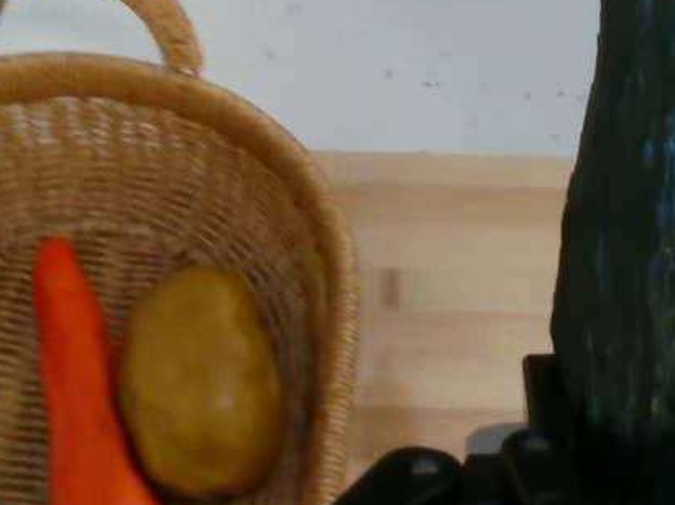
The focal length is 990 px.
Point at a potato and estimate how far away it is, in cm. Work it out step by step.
Pixel: (201, 379)
Edge pixels: (171, 275), (226, 495)
Span in the image = sqrt((226 - 171)**2 + (495 - 275)**2) = 227 px
Real span ~ 8.8 cm
Distance = focal length * real span / span in the image = 990 * 8.8 / 227 = 38.4 cm
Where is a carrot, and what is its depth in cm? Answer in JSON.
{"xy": [84, 451], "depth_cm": 36.6}
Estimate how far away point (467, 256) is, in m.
0.477
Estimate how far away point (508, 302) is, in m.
0.464
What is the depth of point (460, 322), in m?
0.457
